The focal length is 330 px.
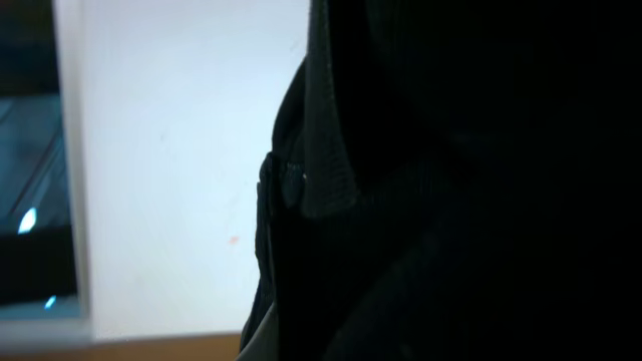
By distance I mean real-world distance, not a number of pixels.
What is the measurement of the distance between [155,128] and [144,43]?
0.293 ft

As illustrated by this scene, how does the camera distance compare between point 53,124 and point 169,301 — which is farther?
point 169,301

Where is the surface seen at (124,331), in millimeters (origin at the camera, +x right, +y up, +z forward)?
(-393, -297, 637)

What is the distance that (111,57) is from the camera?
0.275 m

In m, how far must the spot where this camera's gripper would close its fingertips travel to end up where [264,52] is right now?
0.261

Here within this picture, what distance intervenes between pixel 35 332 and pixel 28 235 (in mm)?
248

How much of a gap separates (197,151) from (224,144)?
1.23 inches

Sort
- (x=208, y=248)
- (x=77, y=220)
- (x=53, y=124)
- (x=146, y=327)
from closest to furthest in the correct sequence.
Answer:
(x=53, y=124) → (x=77, y=220) → (x=208, y=248) → (x=146, y=327)

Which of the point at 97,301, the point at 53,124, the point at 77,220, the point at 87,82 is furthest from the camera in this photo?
the point at 97,301

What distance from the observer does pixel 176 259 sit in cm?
50.3

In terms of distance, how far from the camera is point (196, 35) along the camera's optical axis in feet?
0.909

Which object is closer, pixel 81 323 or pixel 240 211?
pixel 240 211

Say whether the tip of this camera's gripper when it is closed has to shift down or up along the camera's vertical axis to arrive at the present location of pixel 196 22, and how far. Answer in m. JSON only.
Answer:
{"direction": "up", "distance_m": 0.166}

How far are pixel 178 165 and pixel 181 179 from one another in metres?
0.023

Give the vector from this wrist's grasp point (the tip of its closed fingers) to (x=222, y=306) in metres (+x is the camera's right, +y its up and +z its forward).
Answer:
(-0.201, -0.216, 0.551)

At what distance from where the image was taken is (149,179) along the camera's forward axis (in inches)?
14.96

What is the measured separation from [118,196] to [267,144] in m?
0.190

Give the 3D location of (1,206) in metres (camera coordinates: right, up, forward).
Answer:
(-0.420, -0.033, 0.421)

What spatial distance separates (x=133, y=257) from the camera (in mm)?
479

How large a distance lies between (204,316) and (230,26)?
585 mm

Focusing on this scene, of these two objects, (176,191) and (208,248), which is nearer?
(176,191)

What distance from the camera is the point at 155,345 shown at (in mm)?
647

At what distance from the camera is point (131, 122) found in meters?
0.322

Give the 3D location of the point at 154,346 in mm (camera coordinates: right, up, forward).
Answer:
(-337, -331, 645)

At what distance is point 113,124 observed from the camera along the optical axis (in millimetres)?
320

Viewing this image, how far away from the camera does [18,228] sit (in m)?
0.451
